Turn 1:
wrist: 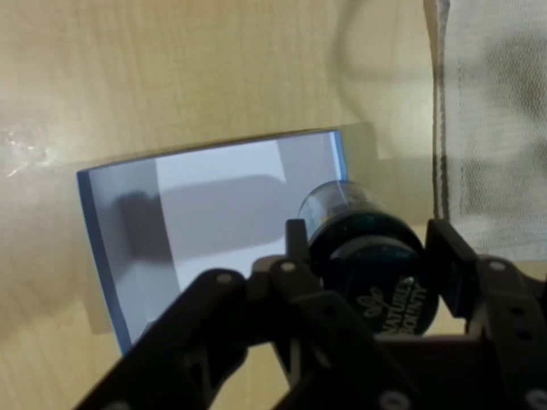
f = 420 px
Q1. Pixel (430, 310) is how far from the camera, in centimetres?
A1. 14.1 centimetres, roughly.

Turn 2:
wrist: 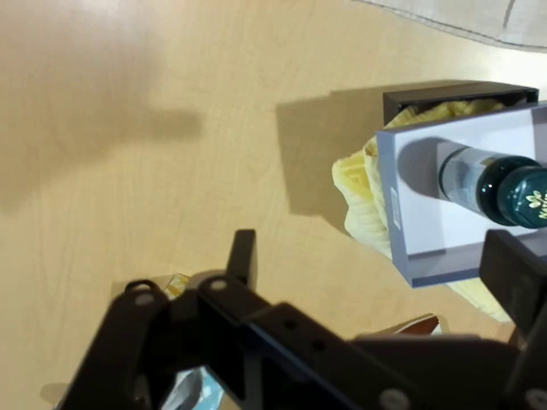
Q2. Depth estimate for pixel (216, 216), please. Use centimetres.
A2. Pixel (216, 216) sits about 54.8 centimetres away.

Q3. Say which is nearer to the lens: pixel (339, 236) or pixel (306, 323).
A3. Going with pixel (306, 323).

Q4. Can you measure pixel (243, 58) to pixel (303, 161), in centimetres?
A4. My estimate is 13.7 centimetres.

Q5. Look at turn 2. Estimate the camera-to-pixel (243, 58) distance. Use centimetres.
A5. About 47.8 centimetres.

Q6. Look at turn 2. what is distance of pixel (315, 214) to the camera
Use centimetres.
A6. Depth: 52.9 centimetres.

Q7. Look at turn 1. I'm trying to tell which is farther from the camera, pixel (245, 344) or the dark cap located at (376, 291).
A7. The dark cap located at (376, 291) sits farther back.

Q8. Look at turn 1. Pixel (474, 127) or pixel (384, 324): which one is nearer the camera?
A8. That's pixel (384, 324).

